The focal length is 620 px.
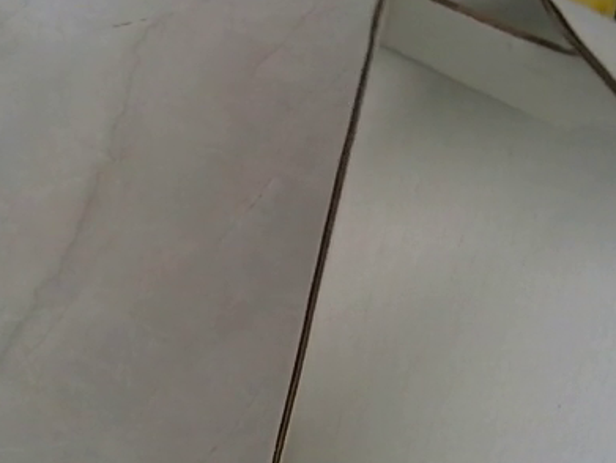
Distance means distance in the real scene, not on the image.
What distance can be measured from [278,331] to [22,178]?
145mm

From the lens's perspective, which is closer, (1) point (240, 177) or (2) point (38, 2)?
(1) point (240, 177)

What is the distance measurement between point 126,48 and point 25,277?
11.8cm

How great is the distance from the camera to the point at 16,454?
0.823ft

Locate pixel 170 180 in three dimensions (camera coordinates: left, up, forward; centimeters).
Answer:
(6.0, 2.2, 27.1)

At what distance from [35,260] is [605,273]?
0.231 m

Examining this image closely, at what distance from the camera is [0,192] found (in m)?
0.286

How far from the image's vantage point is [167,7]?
0.295m

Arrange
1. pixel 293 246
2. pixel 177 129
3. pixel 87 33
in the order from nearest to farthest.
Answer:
pixel 293 246 → pixel 177 129 → pixel 87 33

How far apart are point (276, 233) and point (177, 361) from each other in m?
0.067

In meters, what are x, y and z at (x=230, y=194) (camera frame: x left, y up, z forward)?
(0.033, 0.016, 0.264)

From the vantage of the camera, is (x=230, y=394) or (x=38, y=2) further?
(x=38, y=2)

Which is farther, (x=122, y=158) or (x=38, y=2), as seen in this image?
(x=38, y=2)

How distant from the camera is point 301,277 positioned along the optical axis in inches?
9.81

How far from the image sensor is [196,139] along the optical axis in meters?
0.274

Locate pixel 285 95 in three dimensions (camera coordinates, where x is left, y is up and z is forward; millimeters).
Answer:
(10, 58, 271)

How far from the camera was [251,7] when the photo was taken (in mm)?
286

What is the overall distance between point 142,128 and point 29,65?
75mm

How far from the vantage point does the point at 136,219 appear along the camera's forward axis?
10.59 inches

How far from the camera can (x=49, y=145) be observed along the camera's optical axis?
28.7cm

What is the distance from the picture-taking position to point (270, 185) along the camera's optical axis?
0.262 meters

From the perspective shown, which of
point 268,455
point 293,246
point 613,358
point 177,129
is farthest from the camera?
point 177,129

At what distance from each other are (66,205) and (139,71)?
7.1cm
